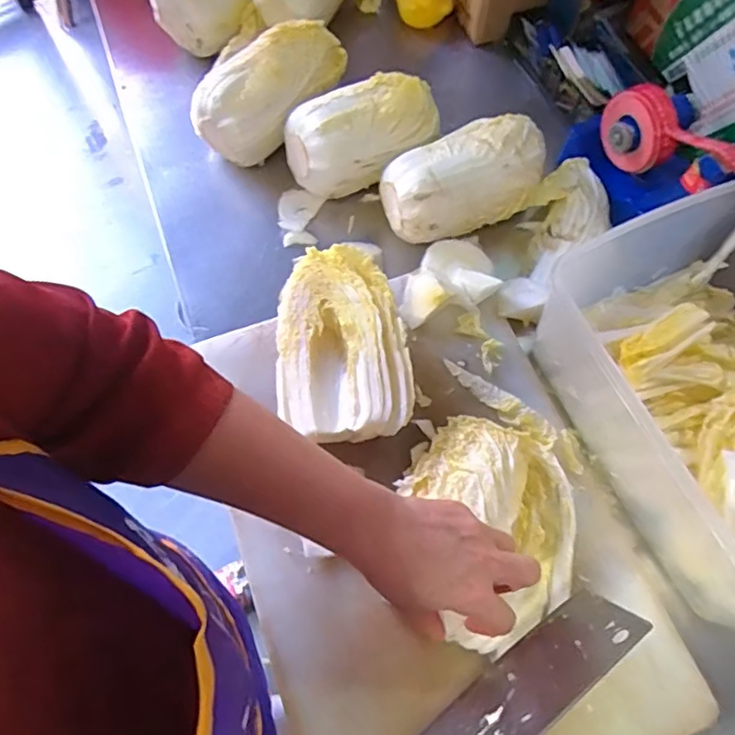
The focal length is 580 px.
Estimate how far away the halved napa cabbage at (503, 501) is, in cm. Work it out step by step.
Endpoints: (486, 419), (486, 656)
True size: about 19.2 cm
Size in pixels = 656 - 419 = 237 px
Distance = focal length * true size / size in pixels = 580 * 19.2 / 237 = 47.0 cm
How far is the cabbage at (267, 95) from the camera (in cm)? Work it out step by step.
Endpoints: (323, 23), (210, 147)
True size: about 19.2 cm
Size in pixels = sqrt((323 - 210)^2 + (147 - 23)^2) = 168 px
Distance = focal length * true size / size in pixels = 580 * 19.2 / 168 = 66.3 cm
